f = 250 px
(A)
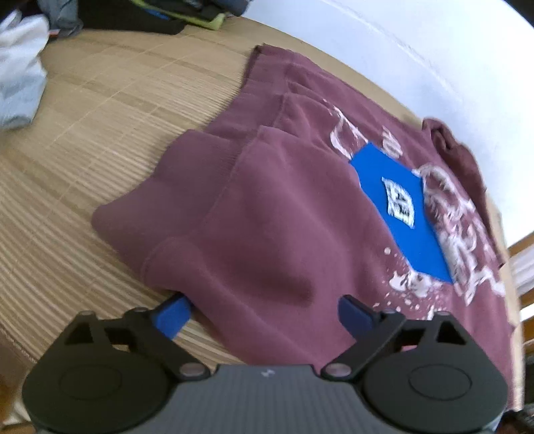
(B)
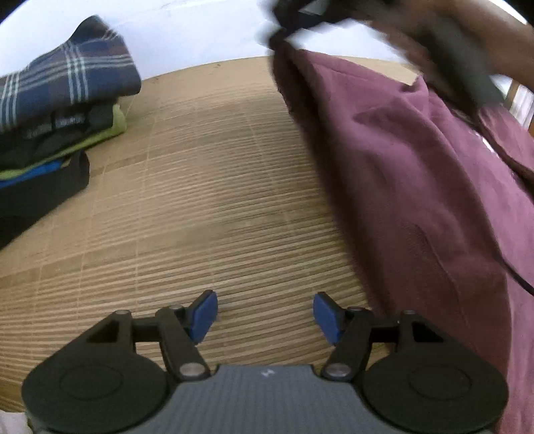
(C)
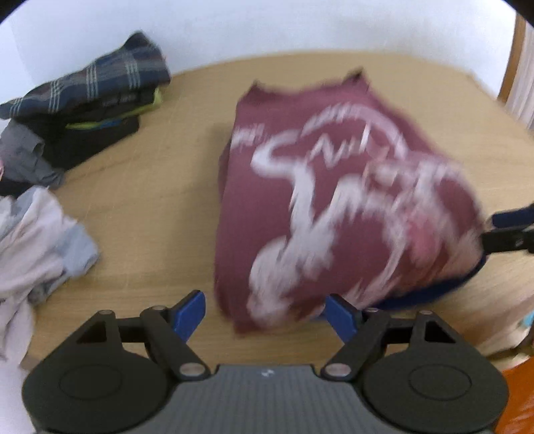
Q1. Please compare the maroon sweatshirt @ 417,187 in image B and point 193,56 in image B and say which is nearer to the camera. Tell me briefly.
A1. The maroon sweatshirt @ 417,187 in image B, I think.

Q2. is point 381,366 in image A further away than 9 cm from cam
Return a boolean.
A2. False

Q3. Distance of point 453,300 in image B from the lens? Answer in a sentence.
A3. I'd say 14 cm.

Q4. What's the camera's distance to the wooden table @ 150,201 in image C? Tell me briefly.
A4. 37 cm from the camera.

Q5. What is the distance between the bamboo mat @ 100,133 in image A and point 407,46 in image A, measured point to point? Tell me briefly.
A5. Estimated: 72 cm.

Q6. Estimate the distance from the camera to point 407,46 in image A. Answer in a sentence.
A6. Point 407,46 in image A sits about 46 cm away.

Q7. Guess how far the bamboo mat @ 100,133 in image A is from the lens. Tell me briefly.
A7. About 21 cm.

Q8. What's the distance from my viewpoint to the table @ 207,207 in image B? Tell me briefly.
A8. Maybe 21 cm.

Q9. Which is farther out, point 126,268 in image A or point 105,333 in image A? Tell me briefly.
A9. Point 126,268 in image A, by depth.

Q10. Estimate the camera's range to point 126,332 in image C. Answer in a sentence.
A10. Point 126,332 in image C sits about 8 cm away.

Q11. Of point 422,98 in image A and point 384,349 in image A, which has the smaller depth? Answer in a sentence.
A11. Point 384,349 in image A is closer to the camera.

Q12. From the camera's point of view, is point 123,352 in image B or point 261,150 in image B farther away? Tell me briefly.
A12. point 261,150 in image B

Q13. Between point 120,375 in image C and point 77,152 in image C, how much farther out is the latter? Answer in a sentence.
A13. The gap is 41 cm.

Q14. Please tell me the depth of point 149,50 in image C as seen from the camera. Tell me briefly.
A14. Somewhere near 50 cm.

